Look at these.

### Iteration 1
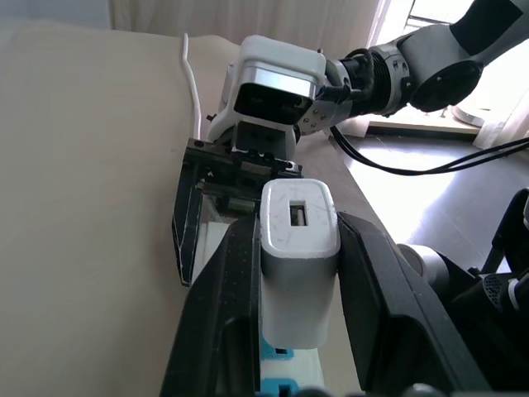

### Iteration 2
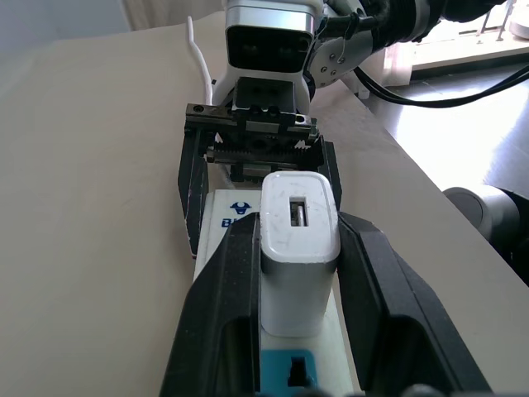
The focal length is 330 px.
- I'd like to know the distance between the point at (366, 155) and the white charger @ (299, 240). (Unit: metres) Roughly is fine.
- 0.18 meters
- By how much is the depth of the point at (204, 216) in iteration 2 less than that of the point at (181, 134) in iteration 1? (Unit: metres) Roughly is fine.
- 0.17 meters
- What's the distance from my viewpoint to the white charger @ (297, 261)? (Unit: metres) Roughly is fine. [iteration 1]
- 0.09 meters
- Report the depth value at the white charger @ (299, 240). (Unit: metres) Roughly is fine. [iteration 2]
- 0.09 meters
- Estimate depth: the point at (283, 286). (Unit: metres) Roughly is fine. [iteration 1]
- 0.09 meters
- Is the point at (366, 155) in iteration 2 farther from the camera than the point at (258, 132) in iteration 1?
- Yes
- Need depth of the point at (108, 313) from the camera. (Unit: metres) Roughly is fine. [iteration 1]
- 0.17 meters
